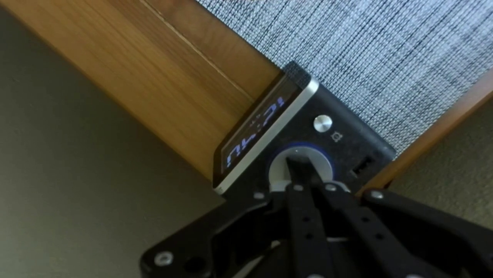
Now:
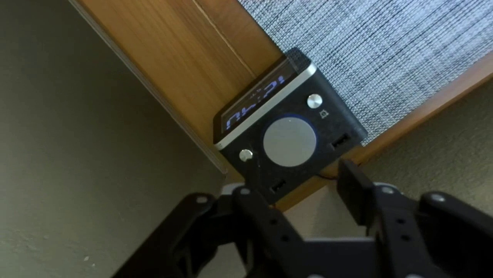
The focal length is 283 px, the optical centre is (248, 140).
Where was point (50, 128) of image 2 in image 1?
[61, 179]
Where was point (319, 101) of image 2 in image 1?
[328, 122]
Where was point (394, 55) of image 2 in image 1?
[412, 49]
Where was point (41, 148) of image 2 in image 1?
[52, 202]
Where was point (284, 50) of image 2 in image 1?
[281, 65]
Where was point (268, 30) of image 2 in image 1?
[259, 46]
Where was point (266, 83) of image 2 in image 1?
[266, 107]
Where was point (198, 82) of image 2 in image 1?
[192, 115]
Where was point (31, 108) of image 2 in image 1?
[40, 162]
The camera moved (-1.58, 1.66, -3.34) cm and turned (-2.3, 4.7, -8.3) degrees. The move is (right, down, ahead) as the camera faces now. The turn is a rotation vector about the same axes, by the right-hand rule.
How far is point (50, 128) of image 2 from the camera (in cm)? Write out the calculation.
In image 1: (61, 179)
Lens distortion: small
Corrected for the turn = (61, 179) rotated by (2.3, -4.7, 8.3) degrees = (23, 139)
Disparity in x = 23 - 50 = -27 px
Pixels from centre = 23 - 248 = -225 px
Depth = (focal length * move right - pixels from centre * move ahead) / disparity = (283 * (-1.58) - (-225) * (-3.34)) / (-27) = (-447.14 - 751.5) / (-27) = -1198.64 / (-27) = 44.4 cm
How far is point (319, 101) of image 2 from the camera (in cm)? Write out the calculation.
In image 1: (328, 122)
Lens distortion: small
Corrected for the turn = (328, 122) rotated by (2.3, -4.7, 8.3) degrees = (306, 121)
Disparity in y = 121 - 101 = 20 px
Pixels from centre = 121 - 140 = -19 px
Depth = (focal length * move down - pixels from centre * move ahead) / disparity = (283 * 1.66 - (-19) * (-3.34)) / 20 = (469.78 - 63.46) / 20 = 406.32 / 20 = 20.3 cm
